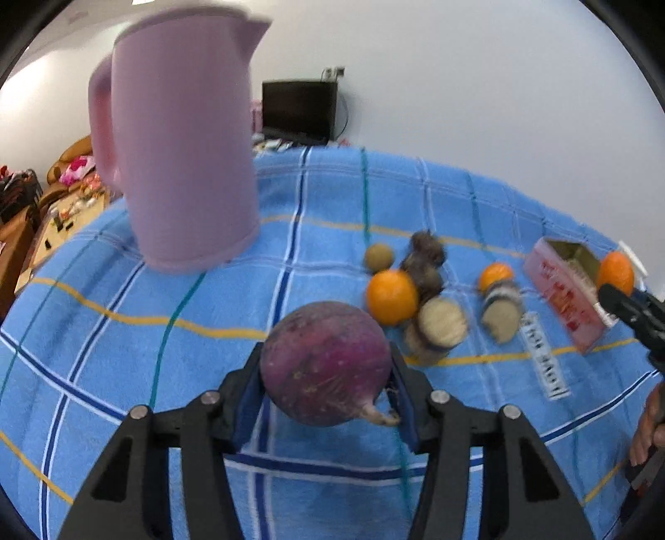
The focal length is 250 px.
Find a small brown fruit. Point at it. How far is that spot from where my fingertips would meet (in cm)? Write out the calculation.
Where the fingertips would meet: pixel (325, 350), depth ≈ 13.1 cm
Small brown fruit: pixel (379, 257), depth ≈ 21.1 cm
Ahead = object depth - fingertip depth = 21.1 - 13.1 = 8.0 cm
Right of the fingertips ≈ 4.6 cm
Down from the fingertips ≈ -5.7 cm
Straight-line distance = √(ahead² + right² + down²) = √(8.0² + 4.6² + (-5.7)²) = 10.8 cm
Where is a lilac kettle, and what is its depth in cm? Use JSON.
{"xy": [169, 98], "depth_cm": 11.2}
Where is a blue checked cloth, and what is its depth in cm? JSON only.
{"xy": [306, 242], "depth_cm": 24.4}
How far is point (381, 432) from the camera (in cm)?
12.3
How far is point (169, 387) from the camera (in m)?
0.126
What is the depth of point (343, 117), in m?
1.470
